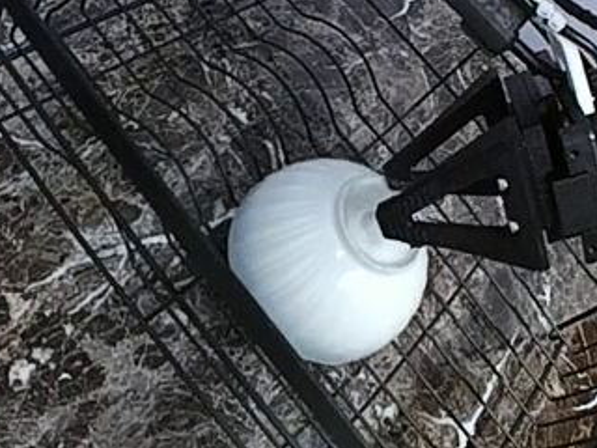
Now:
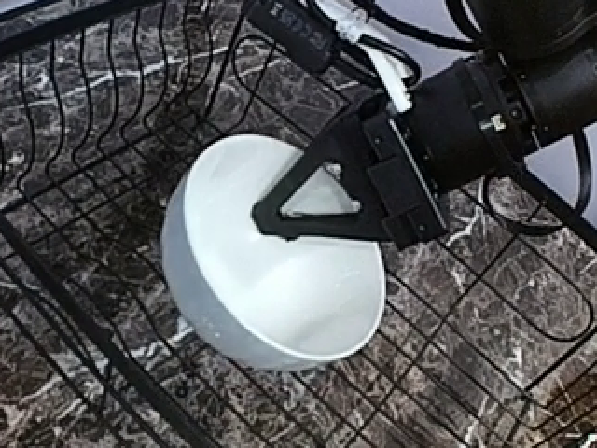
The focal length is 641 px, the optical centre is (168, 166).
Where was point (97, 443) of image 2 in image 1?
[115, 347]
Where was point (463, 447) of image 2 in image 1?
[491, 386]
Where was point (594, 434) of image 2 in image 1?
out of view
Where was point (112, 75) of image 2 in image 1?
out of view
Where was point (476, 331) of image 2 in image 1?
hidden
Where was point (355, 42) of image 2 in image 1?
moved
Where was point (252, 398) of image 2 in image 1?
hidden
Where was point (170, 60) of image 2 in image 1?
out of view
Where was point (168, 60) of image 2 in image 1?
out of view
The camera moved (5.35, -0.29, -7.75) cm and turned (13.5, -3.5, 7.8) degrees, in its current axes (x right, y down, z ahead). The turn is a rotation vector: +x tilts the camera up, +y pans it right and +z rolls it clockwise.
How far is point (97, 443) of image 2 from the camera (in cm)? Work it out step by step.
Match in image 1: (115, 347)
Lens distortion: too large to triangulate
Estimated depth ≈ 37.4 cm
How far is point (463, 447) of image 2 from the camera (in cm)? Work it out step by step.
Match in image 1: (491, 386)
Lens distortion: too large to triangulate
Estimated depth ≈ 41.4 cm
